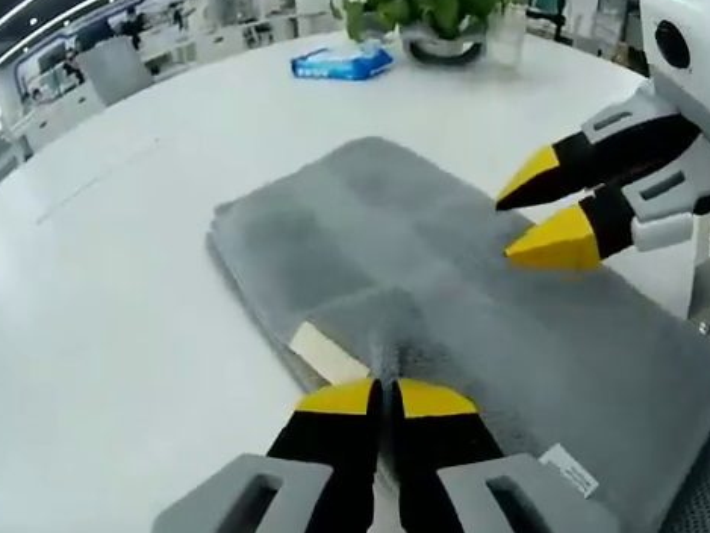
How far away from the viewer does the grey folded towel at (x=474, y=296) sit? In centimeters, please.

Around 16.0 cm.

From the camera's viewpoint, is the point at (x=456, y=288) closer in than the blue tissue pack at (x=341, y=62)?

Yes.

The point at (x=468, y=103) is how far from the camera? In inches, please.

Somewhere near 14.8 in.

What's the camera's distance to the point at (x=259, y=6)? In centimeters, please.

Depth: 217.3 cm.

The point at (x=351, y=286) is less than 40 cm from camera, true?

Yes.

